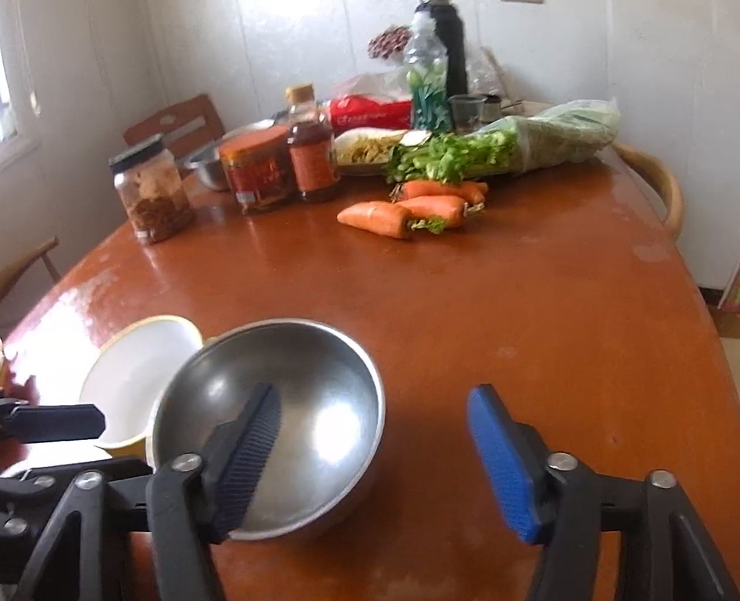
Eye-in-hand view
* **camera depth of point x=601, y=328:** 234 millimetres
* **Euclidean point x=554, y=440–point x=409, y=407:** 91 millimetres
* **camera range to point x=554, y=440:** 180 millimetres
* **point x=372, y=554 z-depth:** 149 millimetres
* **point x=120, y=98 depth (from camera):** 998 millimetres
